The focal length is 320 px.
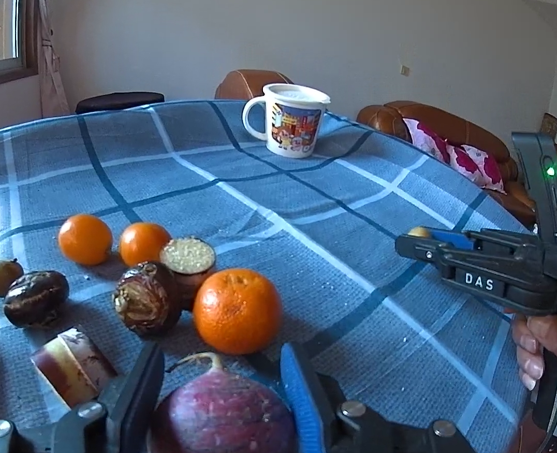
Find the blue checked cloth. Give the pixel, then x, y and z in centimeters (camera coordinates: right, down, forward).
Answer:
[335,225], at (5.5, -0.2, 30.4)

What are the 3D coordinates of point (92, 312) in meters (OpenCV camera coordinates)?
(-0.107, 0.049, 0.156)

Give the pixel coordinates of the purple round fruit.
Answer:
(223, 437)

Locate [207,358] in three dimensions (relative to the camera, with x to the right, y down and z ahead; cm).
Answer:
(-3.4, 6.6, 14.7)

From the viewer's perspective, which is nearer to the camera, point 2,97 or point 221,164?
point 221,164

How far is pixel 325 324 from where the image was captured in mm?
187

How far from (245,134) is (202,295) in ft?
1.234

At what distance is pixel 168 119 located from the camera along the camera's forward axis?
414 mm

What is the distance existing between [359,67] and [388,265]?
2.628 metres

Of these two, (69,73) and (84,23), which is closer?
(84,23)

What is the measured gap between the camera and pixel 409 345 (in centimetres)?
18.3

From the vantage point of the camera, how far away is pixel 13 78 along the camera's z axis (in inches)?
50.52

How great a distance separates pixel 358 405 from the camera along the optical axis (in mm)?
72

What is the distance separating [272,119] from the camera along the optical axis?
1.455 ft

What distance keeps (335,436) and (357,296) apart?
15.5 cm

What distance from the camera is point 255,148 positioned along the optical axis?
1.568 ft

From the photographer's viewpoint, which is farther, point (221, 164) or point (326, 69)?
point (326, 69)

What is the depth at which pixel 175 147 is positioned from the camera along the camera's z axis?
40.3cm

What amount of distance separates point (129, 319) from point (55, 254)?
0.102 m
